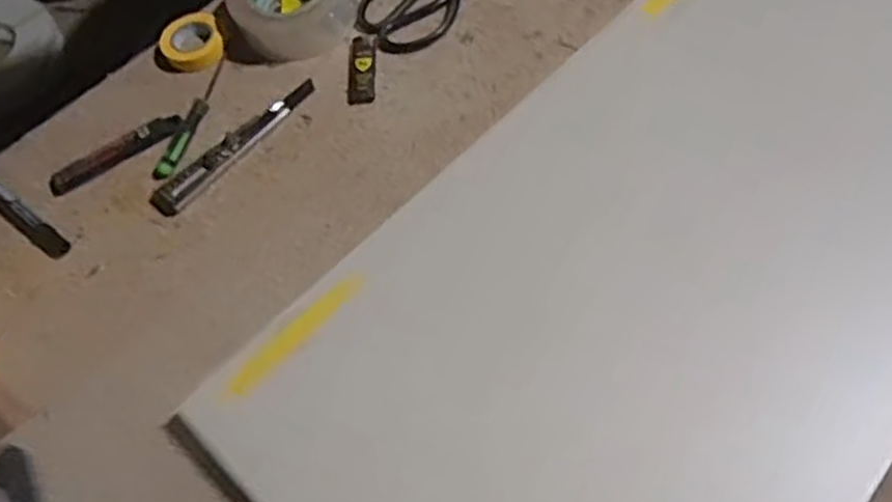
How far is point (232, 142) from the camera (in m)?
0.727
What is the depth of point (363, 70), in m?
0.771
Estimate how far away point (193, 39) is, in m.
0.793
